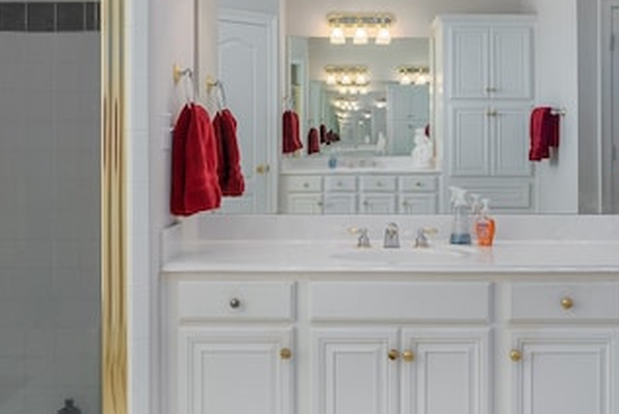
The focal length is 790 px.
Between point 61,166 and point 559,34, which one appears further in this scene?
point 559,34

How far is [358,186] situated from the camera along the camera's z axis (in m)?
2.99

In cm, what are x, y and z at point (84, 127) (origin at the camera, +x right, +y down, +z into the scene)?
(-67, -24, 235)

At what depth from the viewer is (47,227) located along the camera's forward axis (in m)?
2.35

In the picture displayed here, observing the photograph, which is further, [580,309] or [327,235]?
[327,235]

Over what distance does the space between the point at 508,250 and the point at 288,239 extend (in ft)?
2.66

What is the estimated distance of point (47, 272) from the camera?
236 centimetres

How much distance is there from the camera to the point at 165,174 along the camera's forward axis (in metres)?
2.57

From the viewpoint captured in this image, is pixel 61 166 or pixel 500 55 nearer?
pixel 61 166

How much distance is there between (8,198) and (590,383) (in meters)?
1.84

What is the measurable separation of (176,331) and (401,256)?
2.53 ft

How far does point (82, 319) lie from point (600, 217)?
1882 millimetres

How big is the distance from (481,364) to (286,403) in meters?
0.62

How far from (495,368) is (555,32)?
1272 millimetres

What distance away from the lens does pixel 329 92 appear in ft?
9.77

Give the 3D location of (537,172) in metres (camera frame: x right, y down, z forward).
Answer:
(0.86, -0.13, 2.94)

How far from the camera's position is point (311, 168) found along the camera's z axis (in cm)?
299

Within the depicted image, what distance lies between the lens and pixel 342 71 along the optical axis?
2.98 metres

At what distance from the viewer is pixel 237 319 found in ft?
8.19

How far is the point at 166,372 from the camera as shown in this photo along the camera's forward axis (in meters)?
2.52

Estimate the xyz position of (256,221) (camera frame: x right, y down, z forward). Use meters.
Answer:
(-0.20, 0.05, 2.98)
